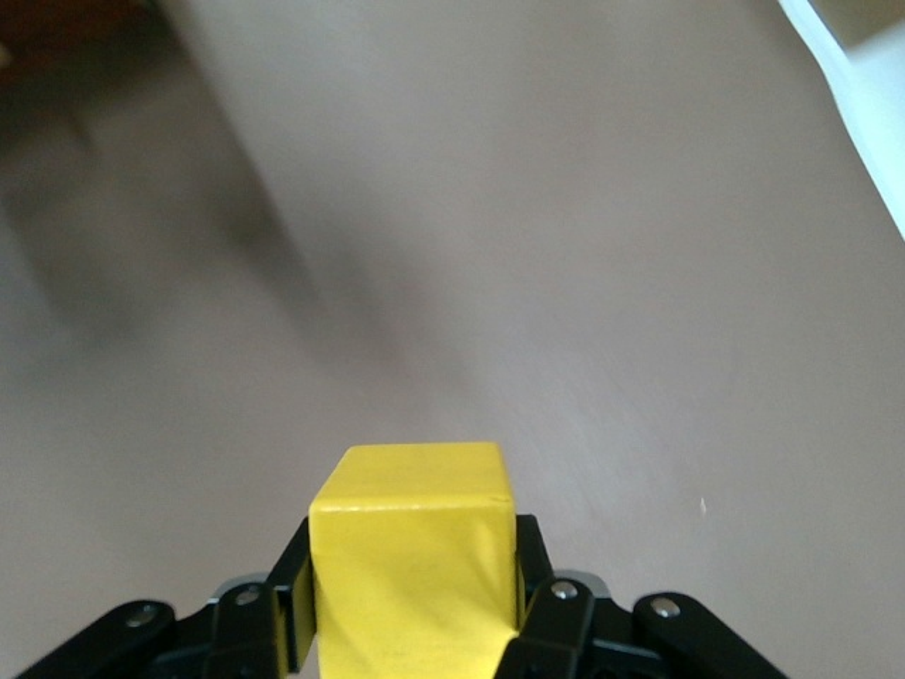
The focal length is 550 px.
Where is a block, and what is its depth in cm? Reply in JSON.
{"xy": [413, 522], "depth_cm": 13.4}
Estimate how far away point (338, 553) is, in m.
0.135
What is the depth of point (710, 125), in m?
0.370
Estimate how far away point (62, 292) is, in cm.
37.8
